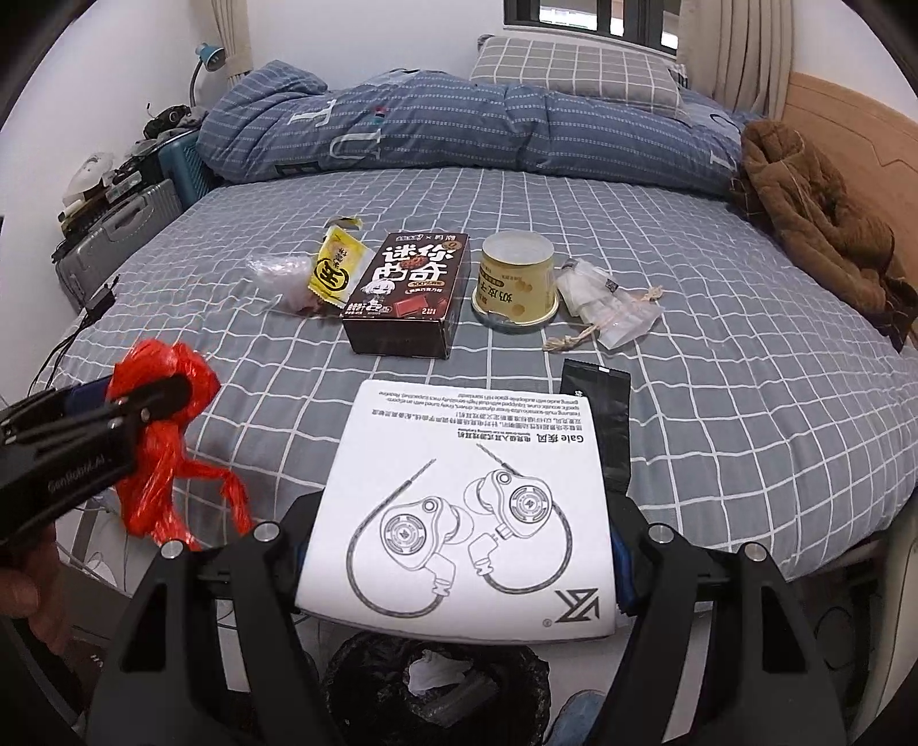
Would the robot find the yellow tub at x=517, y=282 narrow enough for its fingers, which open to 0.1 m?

yes

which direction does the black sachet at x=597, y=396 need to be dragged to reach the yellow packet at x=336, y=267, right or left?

left

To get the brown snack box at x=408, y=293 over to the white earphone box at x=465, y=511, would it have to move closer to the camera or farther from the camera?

closer

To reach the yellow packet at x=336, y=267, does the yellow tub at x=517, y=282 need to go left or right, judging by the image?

left

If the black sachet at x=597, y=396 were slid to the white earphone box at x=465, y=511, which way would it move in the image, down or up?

down

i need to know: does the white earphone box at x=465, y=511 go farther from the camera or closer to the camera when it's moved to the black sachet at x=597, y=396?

farther

